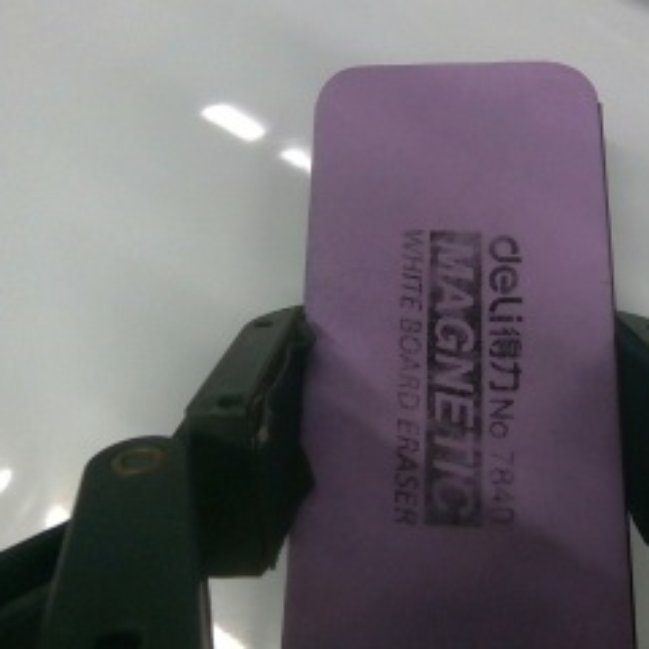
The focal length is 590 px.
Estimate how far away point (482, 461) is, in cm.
8.0
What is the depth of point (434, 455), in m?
0.081
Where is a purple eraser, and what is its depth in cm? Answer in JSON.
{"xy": [461, 542], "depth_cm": 7.8}
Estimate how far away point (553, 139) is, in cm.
8.9
